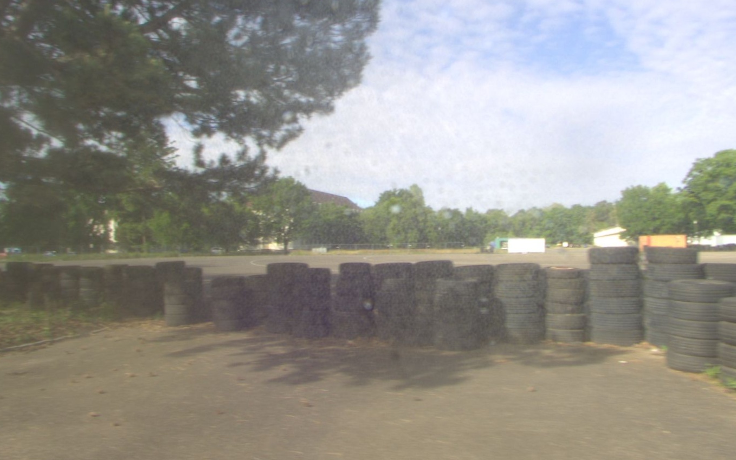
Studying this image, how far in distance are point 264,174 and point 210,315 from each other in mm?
4086

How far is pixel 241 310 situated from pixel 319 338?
1.76m

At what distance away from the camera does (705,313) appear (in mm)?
5650

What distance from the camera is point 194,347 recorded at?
7687 millimetres

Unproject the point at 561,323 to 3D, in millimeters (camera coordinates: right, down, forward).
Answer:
(2709, 1266, 7540)

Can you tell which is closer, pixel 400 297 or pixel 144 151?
pixel 144 151

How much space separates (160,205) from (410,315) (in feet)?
25.5

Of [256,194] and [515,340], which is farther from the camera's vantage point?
[256,194]

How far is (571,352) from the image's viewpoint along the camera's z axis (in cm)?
706

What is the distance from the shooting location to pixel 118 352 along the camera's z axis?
7314 mm

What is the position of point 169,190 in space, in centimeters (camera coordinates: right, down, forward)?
(-461, -88, 1227)

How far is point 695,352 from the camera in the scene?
224 inches

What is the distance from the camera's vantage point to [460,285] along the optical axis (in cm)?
713

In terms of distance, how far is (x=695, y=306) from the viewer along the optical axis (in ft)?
18.7

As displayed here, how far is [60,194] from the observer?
8173 mm

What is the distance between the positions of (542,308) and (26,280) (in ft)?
42.9

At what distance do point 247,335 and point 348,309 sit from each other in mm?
1802

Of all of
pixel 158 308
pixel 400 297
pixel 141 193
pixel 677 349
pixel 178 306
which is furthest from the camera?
pixel 141 193

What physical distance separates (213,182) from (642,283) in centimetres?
1007

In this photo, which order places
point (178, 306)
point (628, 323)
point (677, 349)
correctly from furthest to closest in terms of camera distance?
point (178, 306) → point (628, 323) → point (677, 349)

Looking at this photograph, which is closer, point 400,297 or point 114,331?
point 400,297

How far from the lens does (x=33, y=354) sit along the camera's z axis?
7202 millimetres

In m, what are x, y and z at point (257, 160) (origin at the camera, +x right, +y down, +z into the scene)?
(-2.85, -1.70, 13.63)
